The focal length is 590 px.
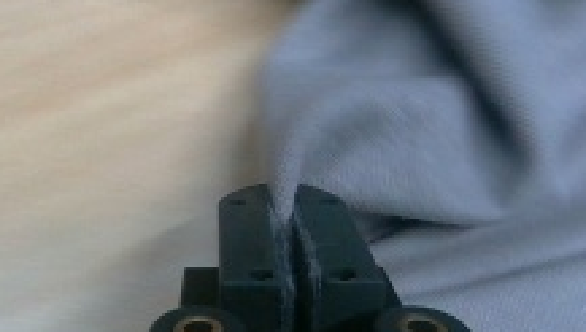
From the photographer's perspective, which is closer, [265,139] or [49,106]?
[265,139]

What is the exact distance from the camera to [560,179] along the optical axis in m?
0.116

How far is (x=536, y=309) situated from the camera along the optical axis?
10.2 centimetres

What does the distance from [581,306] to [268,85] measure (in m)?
0.071

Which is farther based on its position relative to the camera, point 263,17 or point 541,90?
point 263,17

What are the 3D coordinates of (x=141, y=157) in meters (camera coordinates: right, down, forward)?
(-0.034, -0.002, 0.130)

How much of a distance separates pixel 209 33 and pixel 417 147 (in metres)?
0.070

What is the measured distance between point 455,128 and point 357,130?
2.1cm

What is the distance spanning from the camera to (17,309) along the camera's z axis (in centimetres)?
10.5

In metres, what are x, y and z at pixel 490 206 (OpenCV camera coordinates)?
(0.034, 0.007, 0.108)

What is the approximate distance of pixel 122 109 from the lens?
13.7cm

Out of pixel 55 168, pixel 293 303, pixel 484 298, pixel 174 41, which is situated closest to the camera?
pixel 293 303

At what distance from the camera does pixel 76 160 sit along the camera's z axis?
0.127m

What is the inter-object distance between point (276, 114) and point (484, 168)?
0.040 metres

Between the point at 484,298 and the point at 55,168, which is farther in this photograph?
the point at 55,168

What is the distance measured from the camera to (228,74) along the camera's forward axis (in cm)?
14.9

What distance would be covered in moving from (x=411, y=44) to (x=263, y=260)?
0.078 m

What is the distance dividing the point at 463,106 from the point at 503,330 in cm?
4.6

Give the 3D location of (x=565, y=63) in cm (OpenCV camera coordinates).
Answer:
(6.0, -2.2, 14.1)

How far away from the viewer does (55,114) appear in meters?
0.133

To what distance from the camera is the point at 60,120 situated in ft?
0.434

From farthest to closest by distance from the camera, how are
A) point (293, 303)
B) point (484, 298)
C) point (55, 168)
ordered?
point (55, 168)
point (484, 298)
point (293, 303)

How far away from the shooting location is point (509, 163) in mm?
118
